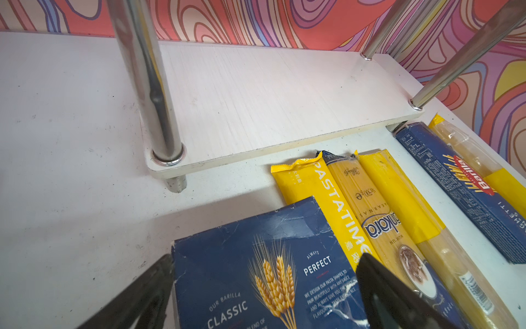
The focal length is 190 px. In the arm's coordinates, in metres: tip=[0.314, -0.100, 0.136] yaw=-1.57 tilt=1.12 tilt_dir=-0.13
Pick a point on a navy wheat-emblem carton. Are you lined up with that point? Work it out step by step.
Navy wheat-emblem carton: pixel (263, 271)
Going straight down, the gripper lands at: (244, 281)
Offset right in the picture ≈ 0.015 m
Offset up in the picture ≈ 0.007 m
Picture right, in the arm's axes = (cos(yaw), sin(yaw)) = (cos(-1.57), sin(-1.57)) = (0.001, -1.000)
Picture up, in the arm's axes = (-sin(yaw), cos(yaw)) = (1.000, 0.001)
Move = offset right · picture right + offset up · picture up = 0.015 · (0.001, -1.000) + 0.007 · (1.000, 0.001) = (0.007, -0.015) m
Target = tip + move = (0.314, -0.100) + (0.007, -0.015) = (0.321, -0.115) m
Length of the move = √(0.007² + (-0.015)²) = 0.017 m
Lined up (within 0.02 m)? 0.017 < 0.02, so yes
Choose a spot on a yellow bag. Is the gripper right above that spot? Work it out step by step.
Yellow bag: pixel (304, 179)
Going straight down, the gripper lands at: (244, 281)
Offset right in the picture ≈ 0.082 m
Offset up in the picture ≈ 0.115 m
Picture right, in the arm's axes = (cos(yaw), sin(yaw)) = (cos(-1.57), sin(-1.57)) = (0.001, -1.000)
Picture up, in the arm's axes = (-sin(yaw), cos(yaw)) = (1.000, 0.001)
Move = offset right · picture right + offset up · picture up = 0.082 · (0.001, -1.000) + 0.115 · (1.000, 0.001) = (0.115, -0.082) m
Target = tip + move = (0.314, -0.100) + (0.115, -0.082) = (0.429, -0.182) m
Length of the move = √(0.115² + (-0.082)²) = 0.141 m
Lined up (within 0.02 m)? 0.141 ≥ 0.02, so no
